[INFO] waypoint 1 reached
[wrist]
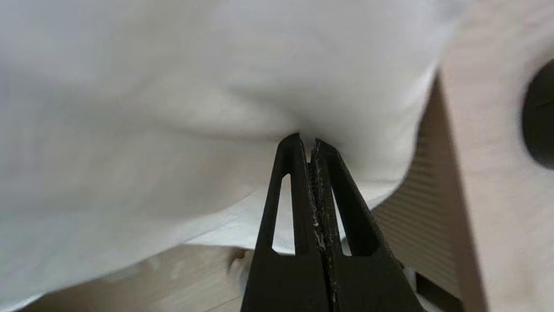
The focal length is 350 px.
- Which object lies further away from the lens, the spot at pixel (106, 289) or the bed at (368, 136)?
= spot at pixel (106, 289)
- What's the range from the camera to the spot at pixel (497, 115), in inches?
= 6.2
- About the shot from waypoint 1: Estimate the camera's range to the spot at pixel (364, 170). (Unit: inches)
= 6.0
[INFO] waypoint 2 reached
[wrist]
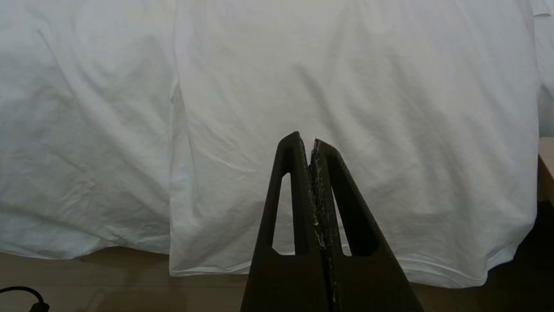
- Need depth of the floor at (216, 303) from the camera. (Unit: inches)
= 28.8
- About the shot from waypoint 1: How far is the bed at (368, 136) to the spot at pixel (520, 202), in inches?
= 3.5
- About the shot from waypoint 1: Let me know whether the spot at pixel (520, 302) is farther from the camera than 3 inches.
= Yes.
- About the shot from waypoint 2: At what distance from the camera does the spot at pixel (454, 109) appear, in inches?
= 12.8
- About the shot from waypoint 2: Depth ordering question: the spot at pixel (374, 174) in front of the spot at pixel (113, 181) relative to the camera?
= Yes.
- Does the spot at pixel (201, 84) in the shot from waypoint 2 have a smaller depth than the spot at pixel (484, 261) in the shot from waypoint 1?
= No.
